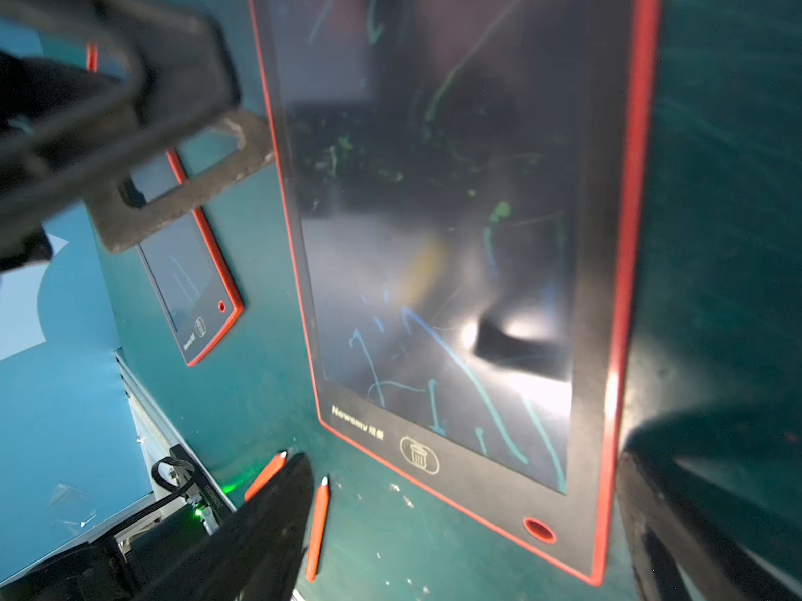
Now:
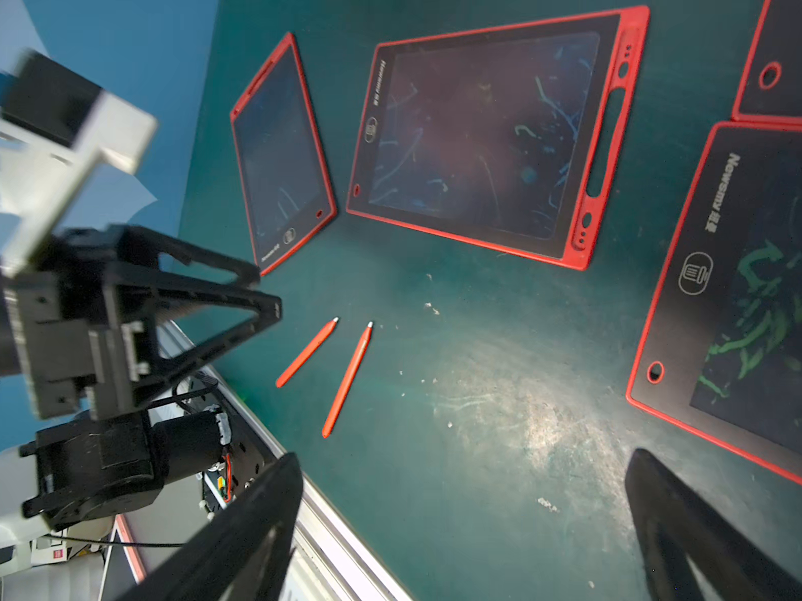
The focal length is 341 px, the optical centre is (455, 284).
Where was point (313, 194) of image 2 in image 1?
[207, 273]
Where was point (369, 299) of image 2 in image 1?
[315, 445]
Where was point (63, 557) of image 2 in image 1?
hidden
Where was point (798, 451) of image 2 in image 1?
out of view
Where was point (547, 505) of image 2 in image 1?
out of view
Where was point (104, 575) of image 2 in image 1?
hidden
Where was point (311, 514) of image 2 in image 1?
out of view
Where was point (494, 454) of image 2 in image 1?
out of view
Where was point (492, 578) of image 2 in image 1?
out of view
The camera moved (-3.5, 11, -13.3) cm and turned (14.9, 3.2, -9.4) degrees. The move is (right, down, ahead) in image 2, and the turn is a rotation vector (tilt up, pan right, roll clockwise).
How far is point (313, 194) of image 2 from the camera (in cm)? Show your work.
Match in image 1: (207, 273)
Lens distortion: small
Corrected for the turn = (207, 273) rotated by (-14.9, -3.2, 9.4) degrees = (172, 319)
Shift in x = 172 - 313 = -141 px
Pixels from centre = 172 - 455 = -283 px
Depth = (focal length * move right - pixels from centre * move ahead) / shift = (341 * (-3.5) - (-283) * (-13.3)) / (-141) = (-1193.5 - 3763.9) / (-141) = -4957.4 / (-141) = 35.2 cm
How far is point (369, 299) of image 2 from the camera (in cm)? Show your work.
Match in image 1: (315, 445)
Lens distortion: small, but non-square pixels can throw off triangulation
Depth: about 30.3 cm
